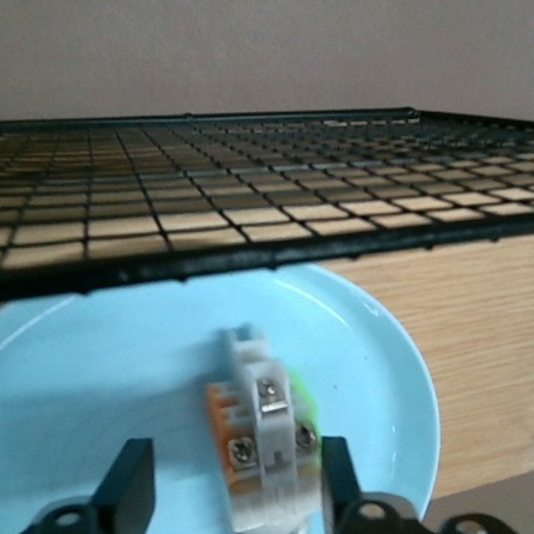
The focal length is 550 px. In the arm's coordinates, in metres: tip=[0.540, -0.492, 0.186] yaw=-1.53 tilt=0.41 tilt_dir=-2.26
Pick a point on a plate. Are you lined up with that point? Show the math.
Plate: pixel (14, 427)
Going straight down, the gripper lands at: (237, 467)
Offset right in the picture ≈ -0.061 m
Offset up in the picture ≈ 0.015 m
Picture right, in the arm's axes = (cos(yaw), sin(yaw)) = (cos(-1.53), sin(-1.53)) = (0.041, -0.999)
Picture up, in the arm's axes = (-sin(yaw), cos(yaw)) = (0.999, 0.041)
Move = offset right × picture right + offset up × picture up = -0.061 × (0.041, -0.999) + 0.015 × (0.999, 0.041) = (0.012, 0.062) m
Target = tip + move = (0.540, -0.492) + (0.012, 0.062) = (0.552, -0.430) m
Distance to move = √(0.012² + 0.062²) = 0.063 m
Lined up (within 0.02 m)? 0.063 ≥ 0.02, so no
